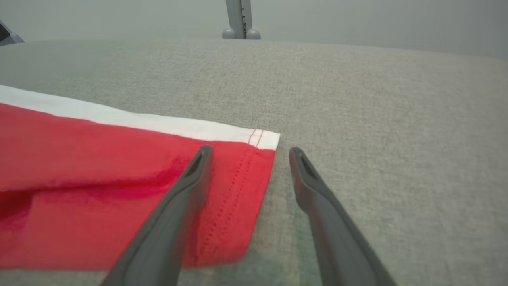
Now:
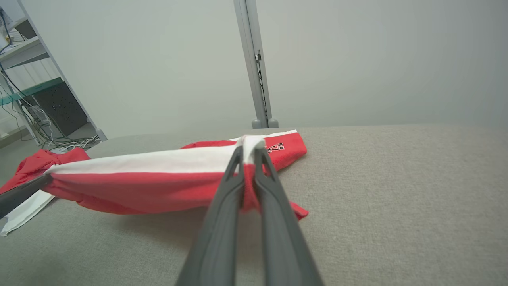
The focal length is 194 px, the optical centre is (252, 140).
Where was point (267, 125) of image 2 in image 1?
[244, 37]
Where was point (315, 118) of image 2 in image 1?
[314, 35]
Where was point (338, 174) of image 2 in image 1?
[371, 158]
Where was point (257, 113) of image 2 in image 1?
[231, 19]
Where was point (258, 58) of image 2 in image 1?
out of view
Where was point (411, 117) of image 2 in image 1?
[445, 50]
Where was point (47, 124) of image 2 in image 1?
out of view
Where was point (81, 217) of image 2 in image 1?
out of view
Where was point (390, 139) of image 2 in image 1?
[463, 81]
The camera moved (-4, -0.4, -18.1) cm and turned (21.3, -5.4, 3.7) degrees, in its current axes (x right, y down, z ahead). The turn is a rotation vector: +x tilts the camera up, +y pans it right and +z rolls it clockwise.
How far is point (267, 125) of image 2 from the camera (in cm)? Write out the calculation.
Match in image 1: (244, 37)
Lens distortion: small
With the camera's turn undone = (244, 37) rotated by (-21.3, 5.4, -3.7) degrees = (259, 117)
Disparity in x = 259 - 267 = -8 px, too small to triangulate
Depth ≈ 78.8 cm
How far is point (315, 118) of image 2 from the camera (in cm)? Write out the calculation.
Match in image 1: (314, 35)
Lens distortion: small
With the camera's turn undone = (314, 35) rotated by (-21.3, 5.4, -3.7) degrees = (322, 110)
Disparity in y = 110 - 118 = -8 px, too small to triangulate
Depth ≈ 70.7 cm
